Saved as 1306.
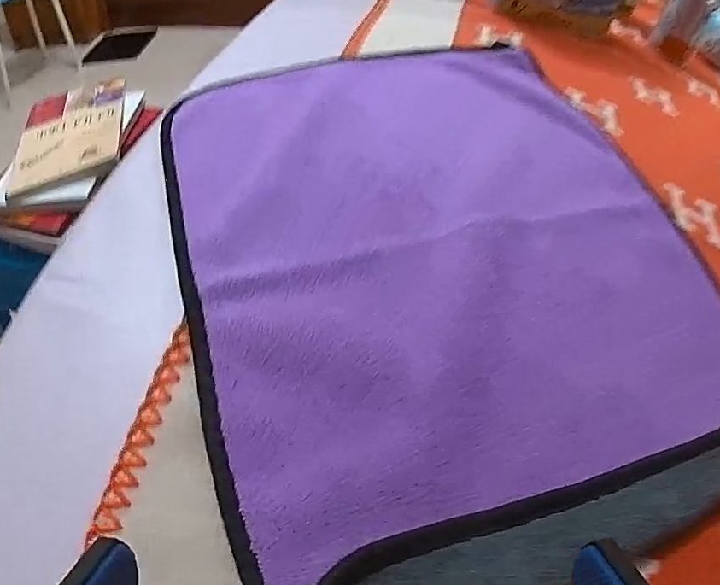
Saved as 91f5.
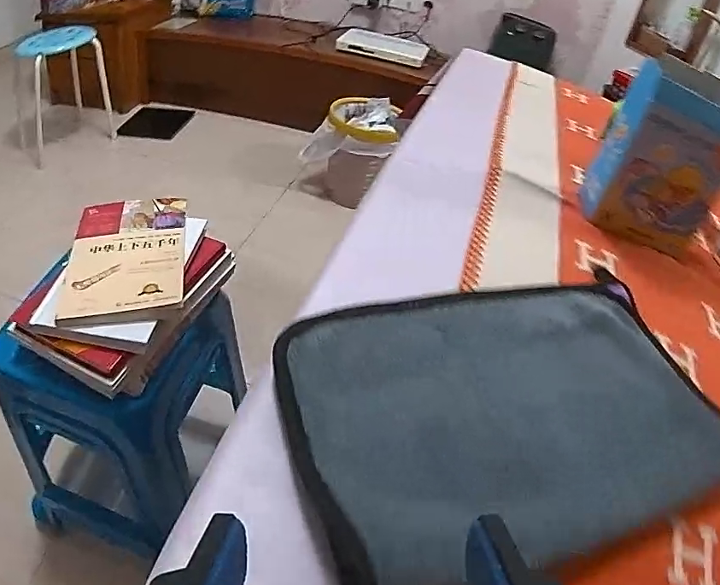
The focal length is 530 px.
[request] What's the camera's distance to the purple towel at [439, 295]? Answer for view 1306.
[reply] About 23.4 cm.
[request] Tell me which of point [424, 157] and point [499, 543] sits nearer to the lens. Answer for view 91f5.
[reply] I'd say point [499, 543].
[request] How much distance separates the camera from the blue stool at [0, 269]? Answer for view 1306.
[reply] The depth is 57.9 cm.
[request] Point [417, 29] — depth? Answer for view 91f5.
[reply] Looks like 207.2 cm.
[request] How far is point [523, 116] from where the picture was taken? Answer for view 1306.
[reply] Depth: 33.6 cm.
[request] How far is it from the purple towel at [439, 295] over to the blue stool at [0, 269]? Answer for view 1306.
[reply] Somewhere around 61.7 cm.
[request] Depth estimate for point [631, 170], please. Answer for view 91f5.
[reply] Somewhere near 44.5 cm.
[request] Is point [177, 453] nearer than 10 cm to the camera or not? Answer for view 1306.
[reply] no
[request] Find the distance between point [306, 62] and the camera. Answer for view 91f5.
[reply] Roughly 195.1 cm.
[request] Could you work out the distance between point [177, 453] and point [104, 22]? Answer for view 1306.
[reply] Around 260.0 cm.
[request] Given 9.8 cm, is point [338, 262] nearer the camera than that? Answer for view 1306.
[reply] no
